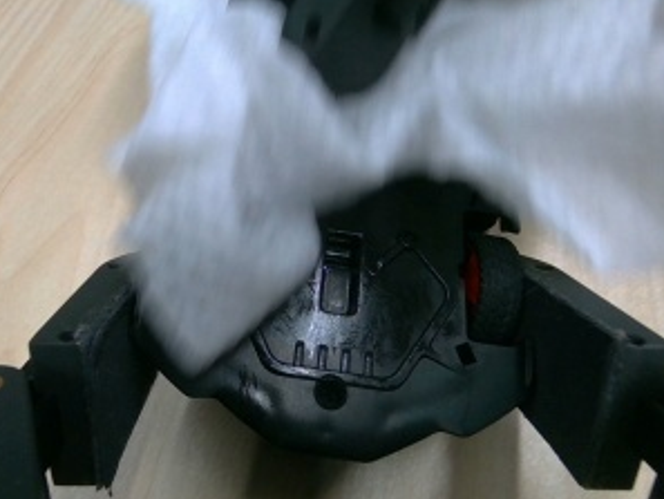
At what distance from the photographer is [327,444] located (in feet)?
0.230

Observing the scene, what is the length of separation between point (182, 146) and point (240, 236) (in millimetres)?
15

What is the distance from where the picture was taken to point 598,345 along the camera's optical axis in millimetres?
69

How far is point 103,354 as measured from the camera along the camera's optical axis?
2.61 inches

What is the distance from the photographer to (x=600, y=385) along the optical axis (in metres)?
0.068

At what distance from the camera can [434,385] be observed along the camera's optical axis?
0.248 feet

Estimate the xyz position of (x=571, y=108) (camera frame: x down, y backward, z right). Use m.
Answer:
(-0.020, -0.071, 0.033)

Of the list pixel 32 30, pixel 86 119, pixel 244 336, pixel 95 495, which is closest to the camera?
pixel 244 336

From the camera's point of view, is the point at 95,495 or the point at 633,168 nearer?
the point at 633,168

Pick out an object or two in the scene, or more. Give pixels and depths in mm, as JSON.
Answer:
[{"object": "black computer mouse", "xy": [376, 350], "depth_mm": 76}, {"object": "tissue", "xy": [253, 182], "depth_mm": 69}]

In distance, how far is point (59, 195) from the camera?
0.138 metres

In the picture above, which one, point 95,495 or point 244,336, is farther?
point 95,495

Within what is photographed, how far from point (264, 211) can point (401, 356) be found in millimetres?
31

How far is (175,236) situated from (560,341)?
5.8 cm

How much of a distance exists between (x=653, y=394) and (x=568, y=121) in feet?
0.124

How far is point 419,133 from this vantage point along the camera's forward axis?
74 millimetres

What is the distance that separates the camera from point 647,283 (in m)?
0.121

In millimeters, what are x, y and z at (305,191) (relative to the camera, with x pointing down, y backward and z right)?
(-8, -70, -4)
